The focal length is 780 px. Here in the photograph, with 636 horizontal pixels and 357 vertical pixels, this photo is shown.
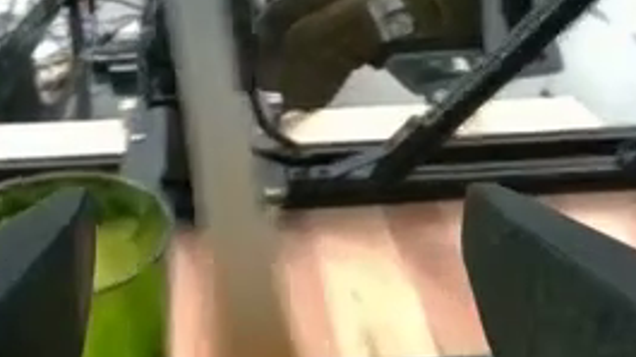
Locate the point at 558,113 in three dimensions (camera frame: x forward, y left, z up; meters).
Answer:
(0.716, -0.209, 0.059)

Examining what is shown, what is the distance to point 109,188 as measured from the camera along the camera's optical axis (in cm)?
29.8

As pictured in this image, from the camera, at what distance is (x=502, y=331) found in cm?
10.1

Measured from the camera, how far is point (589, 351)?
0.275ft

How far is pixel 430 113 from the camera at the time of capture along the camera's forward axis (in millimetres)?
592

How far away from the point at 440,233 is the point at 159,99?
22.2cm

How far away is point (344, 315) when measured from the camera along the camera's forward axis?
0.488 m

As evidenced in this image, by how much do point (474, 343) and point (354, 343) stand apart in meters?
0.068

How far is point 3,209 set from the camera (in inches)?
11.67

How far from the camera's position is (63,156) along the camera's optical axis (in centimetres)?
63.2

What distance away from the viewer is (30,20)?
1.953 meters

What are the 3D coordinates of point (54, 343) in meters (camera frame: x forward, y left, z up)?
(0.085, 0.029, -0.018)

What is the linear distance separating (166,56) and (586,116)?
384mm

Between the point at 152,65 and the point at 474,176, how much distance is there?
257mm

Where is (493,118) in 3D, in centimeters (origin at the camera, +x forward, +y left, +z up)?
(70.3, -15.0, 5.4)

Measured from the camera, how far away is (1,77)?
1706 mm
